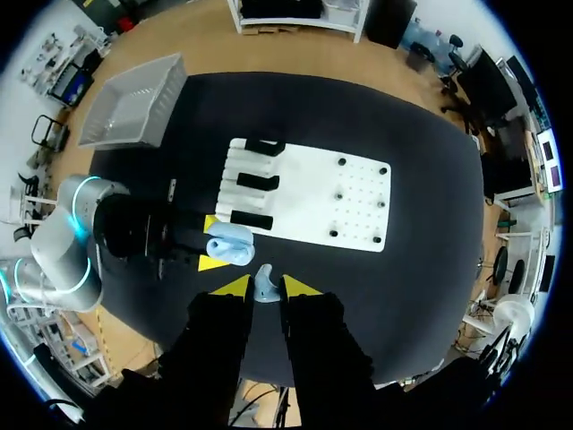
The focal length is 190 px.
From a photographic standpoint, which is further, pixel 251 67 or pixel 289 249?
pixel 251 67

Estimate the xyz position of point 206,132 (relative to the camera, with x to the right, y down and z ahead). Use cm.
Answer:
(-13.4, -15.3, 33.7)

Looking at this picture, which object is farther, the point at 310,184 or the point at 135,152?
the point at 135,152

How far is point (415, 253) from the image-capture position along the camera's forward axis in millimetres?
280

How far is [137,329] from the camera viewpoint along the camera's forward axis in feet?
1.03

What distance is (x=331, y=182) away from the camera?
11.89 inches

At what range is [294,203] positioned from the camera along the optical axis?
0.998 ft

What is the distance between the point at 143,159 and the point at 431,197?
0.62 metres

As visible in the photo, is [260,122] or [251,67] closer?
[260,122]

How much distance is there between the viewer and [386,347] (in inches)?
10.49

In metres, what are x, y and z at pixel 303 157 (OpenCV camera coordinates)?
(0.051, -0.088, 0.310)

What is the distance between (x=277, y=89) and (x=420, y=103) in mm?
1509

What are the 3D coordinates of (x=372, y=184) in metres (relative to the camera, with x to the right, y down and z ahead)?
(0.171, -0.042, 0.295)

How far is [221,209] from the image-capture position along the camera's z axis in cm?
31.4

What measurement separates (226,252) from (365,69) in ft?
5.51

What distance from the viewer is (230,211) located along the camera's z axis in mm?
312

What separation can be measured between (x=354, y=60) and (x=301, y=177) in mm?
1560

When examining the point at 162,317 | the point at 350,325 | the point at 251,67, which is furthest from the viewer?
the point at 251,67

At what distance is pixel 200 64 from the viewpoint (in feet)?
4.00

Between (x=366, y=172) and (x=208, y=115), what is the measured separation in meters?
0.33

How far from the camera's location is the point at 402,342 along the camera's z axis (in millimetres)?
262

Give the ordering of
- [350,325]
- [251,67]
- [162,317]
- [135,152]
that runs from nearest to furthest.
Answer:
[350,325] < [162,317] < [135,152] < [251,67]

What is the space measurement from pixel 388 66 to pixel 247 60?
121.7 centimetres
